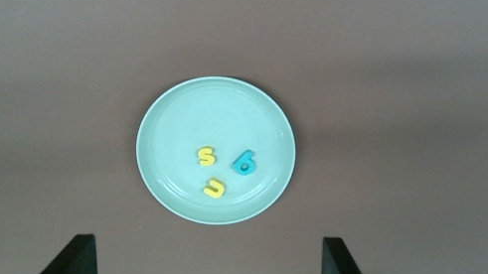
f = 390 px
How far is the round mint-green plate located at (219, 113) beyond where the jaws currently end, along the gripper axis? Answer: 32.4 centimetres
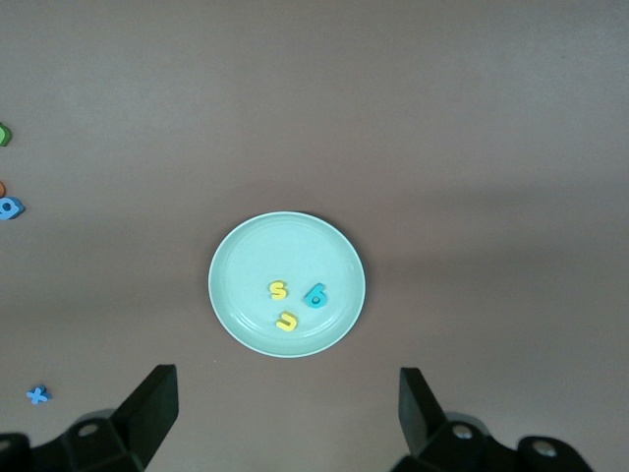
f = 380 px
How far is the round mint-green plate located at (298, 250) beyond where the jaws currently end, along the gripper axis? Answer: 32.6 centimetres
